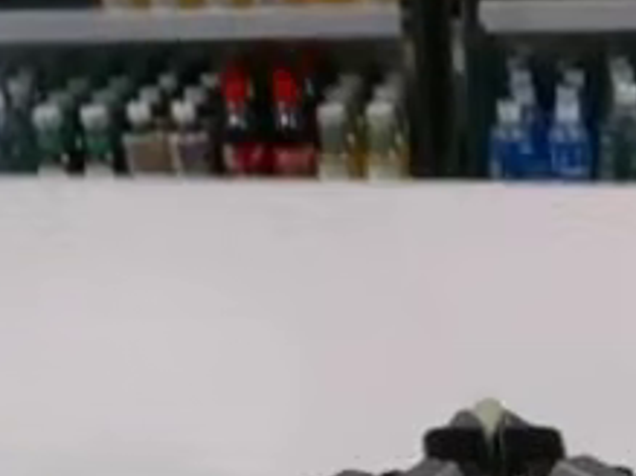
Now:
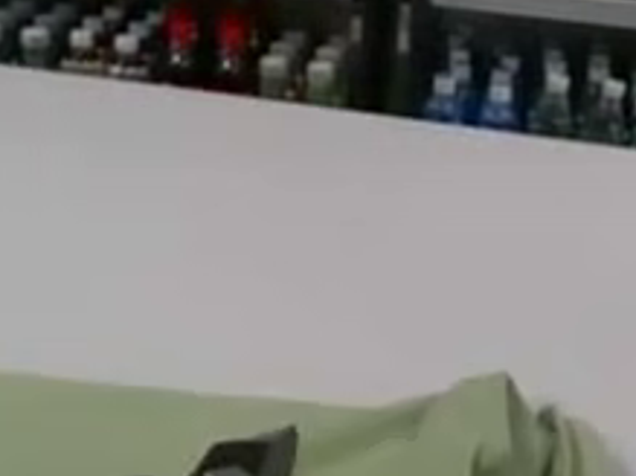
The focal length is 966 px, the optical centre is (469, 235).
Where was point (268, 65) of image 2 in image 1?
[326, 114]
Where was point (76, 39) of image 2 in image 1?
[134, 112]
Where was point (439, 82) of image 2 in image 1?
[503, 109]
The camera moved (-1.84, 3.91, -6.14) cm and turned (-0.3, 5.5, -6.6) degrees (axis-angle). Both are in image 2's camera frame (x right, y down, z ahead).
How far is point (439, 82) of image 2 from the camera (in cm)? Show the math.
Same point in image 1: (503, 109)
Lens distortion: small
Without the rotation = (503, 109) rotated by (0.3, -5.5, 6.6) degrees = (425, 103)
Disparity in y = 103 - 82 = 21 px
Pixels from centre = 103 - 235 = -132 px
Depth = (focal length · move down - pixels from centre · move ahead) / disparity = (966 · 3.91 - (-132) · (-6.14)) / 21 = (3777.06 - 810.48) / 21 = 2966.58 / 21 = 141.3 cm
